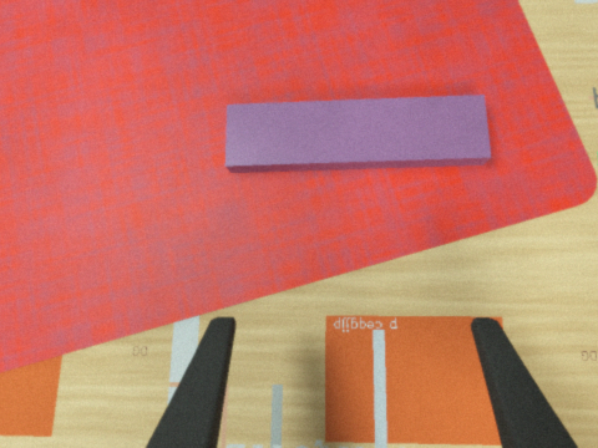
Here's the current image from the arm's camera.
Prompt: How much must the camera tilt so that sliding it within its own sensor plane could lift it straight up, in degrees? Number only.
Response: 77

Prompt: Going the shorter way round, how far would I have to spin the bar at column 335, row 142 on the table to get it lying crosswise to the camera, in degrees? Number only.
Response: 0

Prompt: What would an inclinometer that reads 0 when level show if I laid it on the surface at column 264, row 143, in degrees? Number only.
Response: 0

